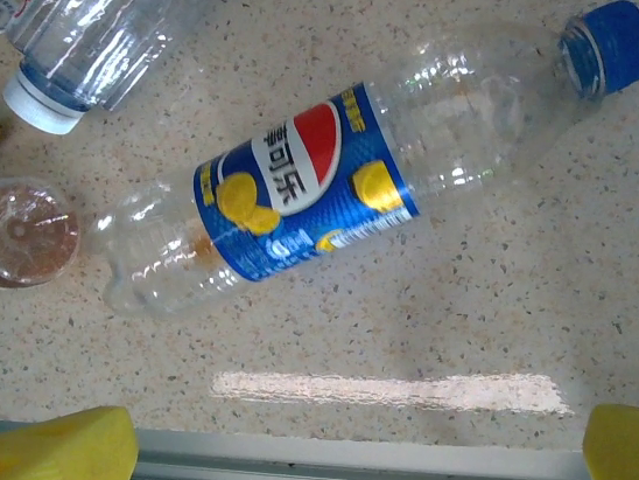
In a top-bottom mirrored copy of this photo, which side shows the brown-tinted bottle seen at column 19, row 230, right or left?
=> left
If the picture were gradually cropped from its right side, which of the Pepsi bottle seen at column 315, row 196 or the brown-tinted bottle seen at column 19, row 230 would survive longer?
=> the brown-tinted bottle
